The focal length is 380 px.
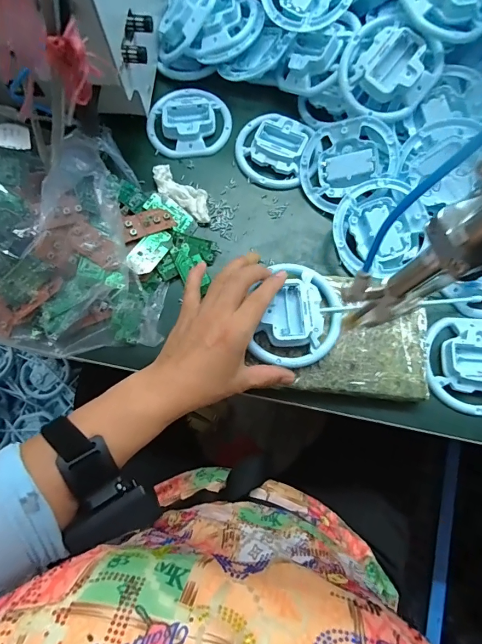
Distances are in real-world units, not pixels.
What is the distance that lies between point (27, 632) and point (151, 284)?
30.8 centimetres

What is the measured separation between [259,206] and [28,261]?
25.8 cm

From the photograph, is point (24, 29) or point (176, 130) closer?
point (24, 29)

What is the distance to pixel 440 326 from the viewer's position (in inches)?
16.06

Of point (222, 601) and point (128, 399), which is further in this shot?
point (128, 399)

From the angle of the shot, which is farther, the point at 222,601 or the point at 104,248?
the point at 104,248

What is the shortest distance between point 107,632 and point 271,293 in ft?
0.823

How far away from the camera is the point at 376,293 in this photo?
0.214 m

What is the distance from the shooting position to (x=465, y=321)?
40.9 centimetres

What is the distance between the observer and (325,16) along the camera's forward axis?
1.391 ft

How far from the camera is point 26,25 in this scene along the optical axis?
20.9 centimetres

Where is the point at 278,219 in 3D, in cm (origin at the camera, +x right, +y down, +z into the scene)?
(4.4, -12.0, 44.9)

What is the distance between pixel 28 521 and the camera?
264mm

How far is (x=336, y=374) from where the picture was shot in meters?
0.378

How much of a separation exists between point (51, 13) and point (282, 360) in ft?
0.975

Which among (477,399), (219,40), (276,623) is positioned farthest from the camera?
(219,40)

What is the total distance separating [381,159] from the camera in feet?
1.389

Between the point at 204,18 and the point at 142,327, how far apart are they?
366mm

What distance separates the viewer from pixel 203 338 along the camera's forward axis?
32.2cm

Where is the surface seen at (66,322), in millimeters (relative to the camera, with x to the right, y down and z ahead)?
(-176, 0, 386)

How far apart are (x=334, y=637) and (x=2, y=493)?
228 mm

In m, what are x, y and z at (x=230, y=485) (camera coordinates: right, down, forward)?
(-0.011, 0.172, 0.403)

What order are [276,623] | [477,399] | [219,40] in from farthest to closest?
1. [219,40]
2. [477,399]
3. [276,623]
